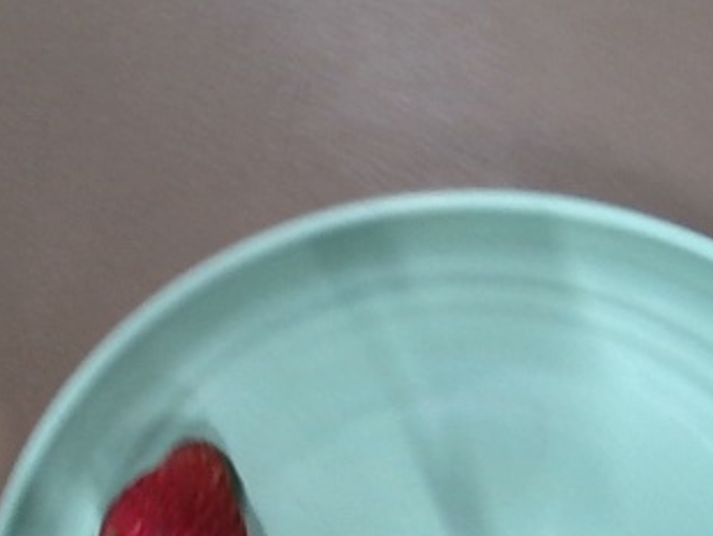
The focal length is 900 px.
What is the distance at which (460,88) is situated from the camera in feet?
0.623

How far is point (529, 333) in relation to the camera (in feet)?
0.581

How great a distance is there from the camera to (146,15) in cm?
20.1

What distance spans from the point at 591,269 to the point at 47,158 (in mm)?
122

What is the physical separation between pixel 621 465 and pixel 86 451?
107mm

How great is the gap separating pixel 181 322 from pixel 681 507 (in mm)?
105

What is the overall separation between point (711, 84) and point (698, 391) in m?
0.061

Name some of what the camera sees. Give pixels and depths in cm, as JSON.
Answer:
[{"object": "plate", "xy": [619, 470], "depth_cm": 17.7}]

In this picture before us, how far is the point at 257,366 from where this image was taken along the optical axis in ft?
0.594

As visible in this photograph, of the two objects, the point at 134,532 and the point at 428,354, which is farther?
the point at 428,354

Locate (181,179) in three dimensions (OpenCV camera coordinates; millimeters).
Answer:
(-39, -19, 198)

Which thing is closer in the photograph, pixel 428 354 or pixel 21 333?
pixel 428 354

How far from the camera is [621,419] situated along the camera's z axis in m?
0.177

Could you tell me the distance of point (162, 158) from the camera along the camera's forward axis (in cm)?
19.9

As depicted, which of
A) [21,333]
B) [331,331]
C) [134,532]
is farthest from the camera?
[21,333]

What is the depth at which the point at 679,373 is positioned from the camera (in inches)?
6.81

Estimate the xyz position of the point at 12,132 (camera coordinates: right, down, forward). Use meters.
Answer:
(-0.079, -0.031, 0.204)

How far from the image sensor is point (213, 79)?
0.198 metres
